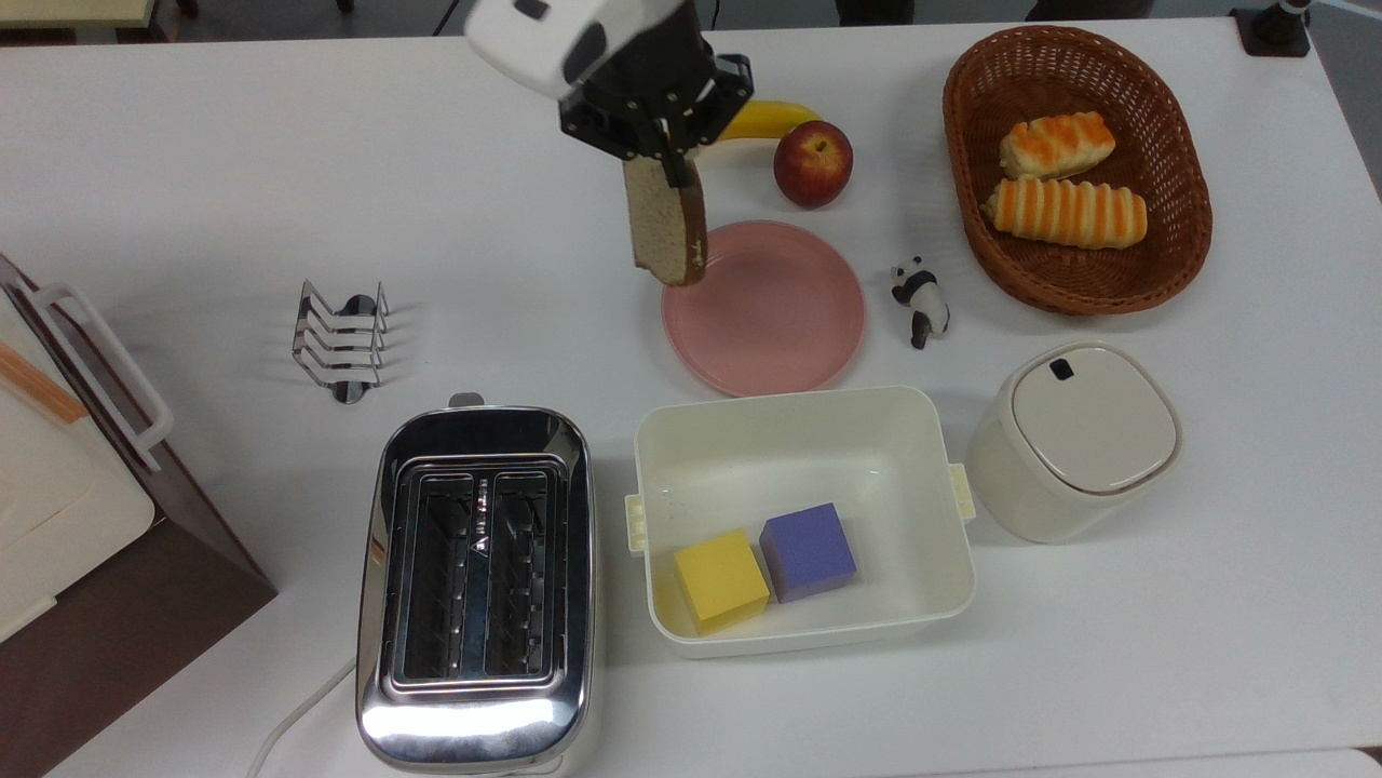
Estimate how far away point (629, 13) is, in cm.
49.4
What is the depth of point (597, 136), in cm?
63.1
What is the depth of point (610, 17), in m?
0.490
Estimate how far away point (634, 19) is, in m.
0.499
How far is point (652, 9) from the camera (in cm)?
50.3
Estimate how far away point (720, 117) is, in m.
0.625
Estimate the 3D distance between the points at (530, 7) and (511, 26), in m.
0.014
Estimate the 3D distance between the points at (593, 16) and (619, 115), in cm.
13.5
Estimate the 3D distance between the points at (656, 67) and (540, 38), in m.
0.084
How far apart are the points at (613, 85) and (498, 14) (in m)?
0.086
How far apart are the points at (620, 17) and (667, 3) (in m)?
0.030
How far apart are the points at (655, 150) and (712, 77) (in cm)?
7.3
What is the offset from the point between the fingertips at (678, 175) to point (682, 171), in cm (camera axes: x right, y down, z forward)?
0.3, 0.2, -2.3
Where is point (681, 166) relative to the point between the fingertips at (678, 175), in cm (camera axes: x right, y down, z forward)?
0.3, 0.0, -2.6
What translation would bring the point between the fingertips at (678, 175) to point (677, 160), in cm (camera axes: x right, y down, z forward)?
0.0, -0.3, -3.3
